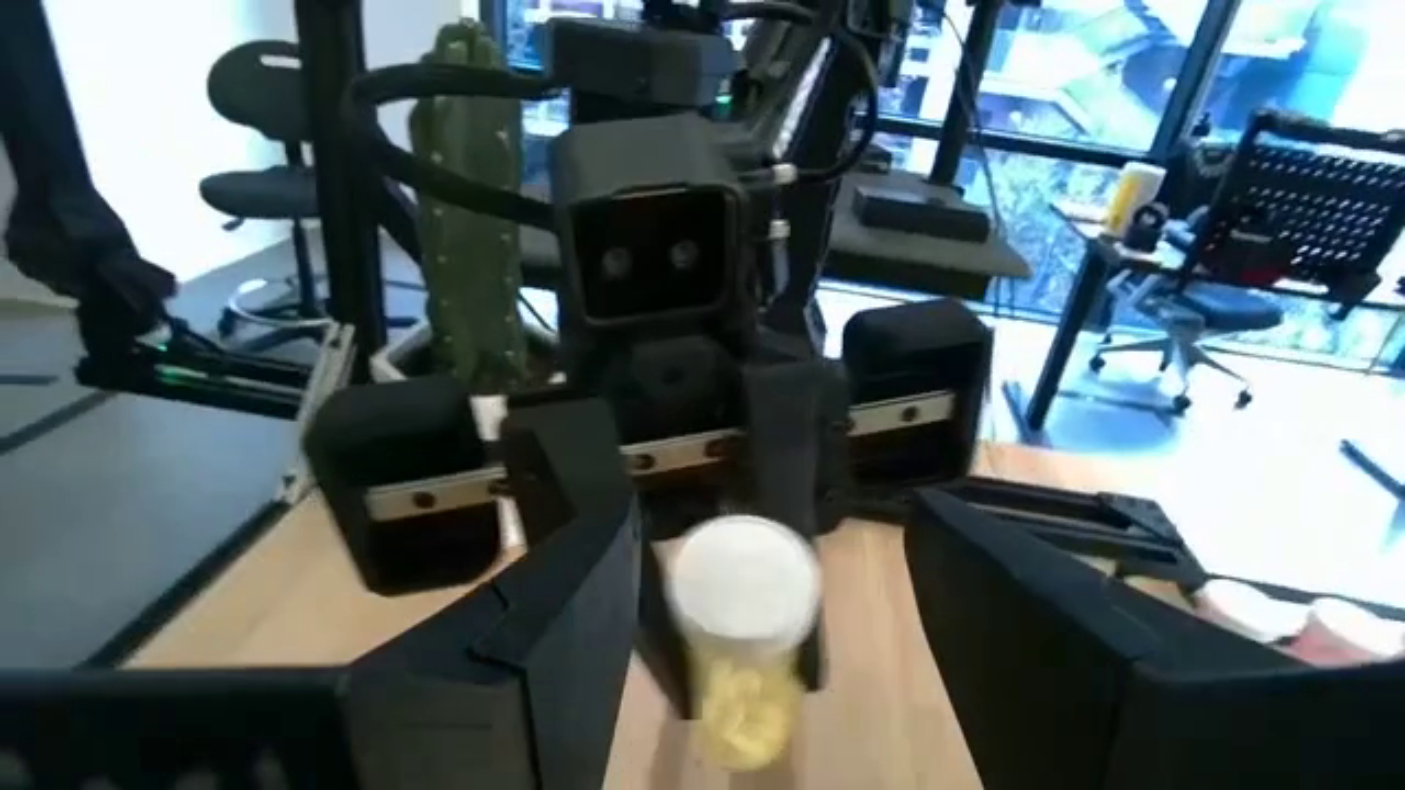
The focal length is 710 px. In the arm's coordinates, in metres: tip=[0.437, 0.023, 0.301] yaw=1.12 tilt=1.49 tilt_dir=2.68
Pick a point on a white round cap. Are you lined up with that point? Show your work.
White round cap: pixel (743, 573)
Where the gripper would land if it went straight down: (758, 635)
Gap right in the picture ~ -0.003 m
Gap up in the picture ~ 0.012 m
Picture right, in the arm's axes = (cos(yaw), sin(yaw)) = (cos(1.12), sin(1.12)) = (0.436, 0.900)
Picture up, in the arm's axes = (-sin(yaw), cos(yaw)) = (-0.900, 0.436)
Move = gap right * picture right + gap up * picture up = -0.003 * (0.436, 0.900) + 0.012 * (-0.900, 0.436) = (-0.012, 0.003) m
Goal = tip + move = (0.437, 0.023) + (-0.012, 0.003) = (0.425, 0.026) m
Distance to move = sqrt((-0.012)**2 + 0.003**2) = 0.012 m
Lined up (within 0.02 m)? 0.012 < 0.02, so yes
